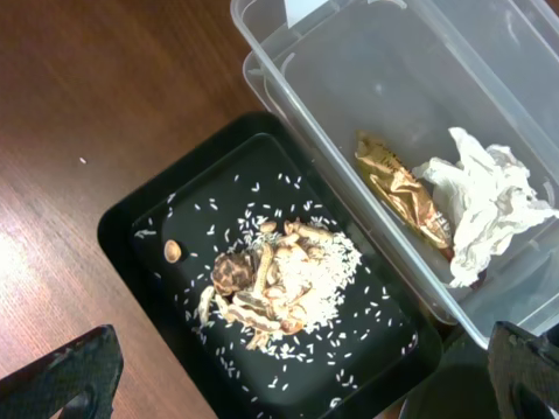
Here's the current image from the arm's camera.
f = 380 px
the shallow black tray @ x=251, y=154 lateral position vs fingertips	left: 5.4 cm
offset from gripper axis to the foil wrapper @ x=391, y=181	right: 7.3 cm and down: 5.2 cm
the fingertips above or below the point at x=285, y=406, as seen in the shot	above
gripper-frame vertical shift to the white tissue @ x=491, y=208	down: 6.4 cm
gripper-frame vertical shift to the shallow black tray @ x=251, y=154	down: 4.0 cm
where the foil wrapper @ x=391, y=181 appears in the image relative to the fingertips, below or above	above
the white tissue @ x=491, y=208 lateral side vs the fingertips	right
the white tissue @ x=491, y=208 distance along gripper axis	21.1 cm
